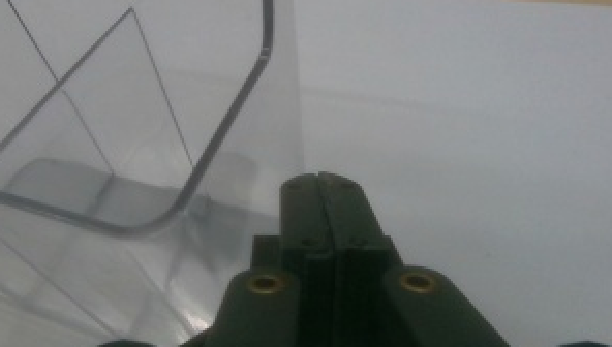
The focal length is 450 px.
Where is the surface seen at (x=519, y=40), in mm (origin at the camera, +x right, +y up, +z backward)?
(100, 63, -218)

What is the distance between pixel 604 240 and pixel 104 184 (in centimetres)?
18.2

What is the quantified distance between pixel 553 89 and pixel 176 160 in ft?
0.530

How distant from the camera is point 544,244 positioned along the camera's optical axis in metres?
0.152

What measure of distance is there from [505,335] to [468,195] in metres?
0.051

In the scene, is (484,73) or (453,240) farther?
(484,73)

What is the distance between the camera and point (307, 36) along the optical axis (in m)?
0.233

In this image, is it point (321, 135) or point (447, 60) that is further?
point (447, 60)

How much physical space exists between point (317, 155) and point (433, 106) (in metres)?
0.055

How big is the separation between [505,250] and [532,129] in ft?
0.194

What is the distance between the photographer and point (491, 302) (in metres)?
0.141

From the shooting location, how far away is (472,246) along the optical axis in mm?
153

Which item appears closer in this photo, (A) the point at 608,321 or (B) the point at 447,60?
(A) the point at 608,321

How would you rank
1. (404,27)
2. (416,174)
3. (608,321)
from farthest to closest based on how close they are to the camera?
1. (404,27)
2. (416,174)
3. (608,321)

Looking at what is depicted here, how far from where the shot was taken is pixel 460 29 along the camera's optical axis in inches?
8.92

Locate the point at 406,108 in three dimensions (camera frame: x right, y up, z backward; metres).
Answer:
(0.042, 0.028, -0.195)

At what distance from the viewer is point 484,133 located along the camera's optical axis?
18.4 cm

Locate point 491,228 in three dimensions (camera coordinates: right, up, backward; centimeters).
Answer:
(6.3, -1.9, -15.7)

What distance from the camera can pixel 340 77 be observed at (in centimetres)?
21.1

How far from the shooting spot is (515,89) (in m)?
0.198

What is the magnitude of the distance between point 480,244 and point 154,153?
0.431 feet

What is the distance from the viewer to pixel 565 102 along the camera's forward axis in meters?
0.192

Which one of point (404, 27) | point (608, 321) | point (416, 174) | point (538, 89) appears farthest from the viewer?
point (404, 27)
